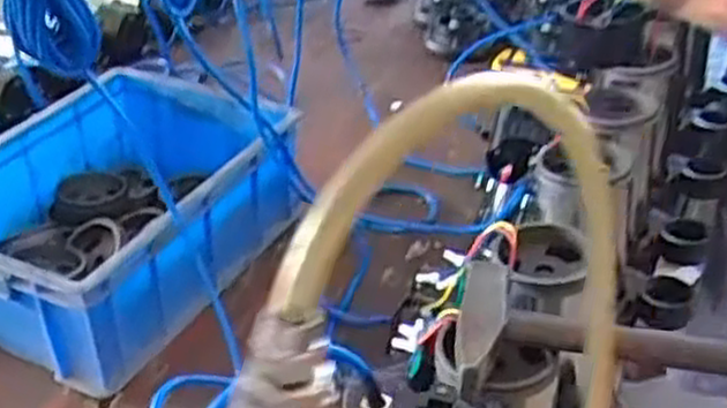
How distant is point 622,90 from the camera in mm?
1052

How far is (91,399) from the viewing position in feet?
2.900

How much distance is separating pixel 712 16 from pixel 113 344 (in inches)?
33.50

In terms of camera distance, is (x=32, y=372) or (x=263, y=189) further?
(x=263, y=189)

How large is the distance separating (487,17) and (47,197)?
32.28 inches

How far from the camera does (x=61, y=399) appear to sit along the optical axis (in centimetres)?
88.8

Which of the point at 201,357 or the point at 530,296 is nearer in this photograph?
the point at 530,296

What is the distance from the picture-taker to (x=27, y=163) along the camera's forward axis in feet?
3.646

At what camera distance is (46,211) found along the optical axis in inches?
44.55

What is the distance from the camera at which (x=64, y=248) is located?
1001 mm

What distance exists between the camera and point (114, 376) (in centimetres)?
88.8

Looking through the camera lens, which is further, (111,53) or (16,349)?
(111,53)

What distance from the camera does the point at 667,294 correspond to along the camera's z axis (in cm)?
99.1

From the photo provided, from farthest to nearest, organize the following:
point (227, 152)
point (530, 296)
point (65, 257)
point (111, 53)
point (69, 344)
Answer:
1. point (111, 53)
2. point (227, 152)
3. point (65, 257)
4. point (69, 344)
5. point (530, 296)

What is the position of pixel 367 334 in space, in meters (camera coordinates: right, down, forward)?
(0.004, 0.139, 0.942)

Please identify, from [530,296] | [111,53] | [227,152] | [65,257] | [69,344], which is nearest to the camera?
[530,296]

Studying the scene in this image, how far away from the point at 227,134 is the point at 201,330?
330 millimetres

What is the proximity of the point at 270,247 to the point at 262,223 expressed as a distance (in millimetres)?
37

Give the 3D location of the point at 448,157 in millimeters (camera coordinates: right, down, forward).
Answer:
(122, -67, 1303)

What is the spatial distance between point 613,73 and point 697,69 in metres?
0.546

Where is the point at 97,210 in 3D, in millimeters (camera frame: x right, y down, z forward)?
(-336, 8, 1111)

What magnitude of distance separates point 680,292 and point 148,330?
0.574 meters

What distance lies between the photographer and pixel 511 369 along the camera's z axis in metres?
0.682
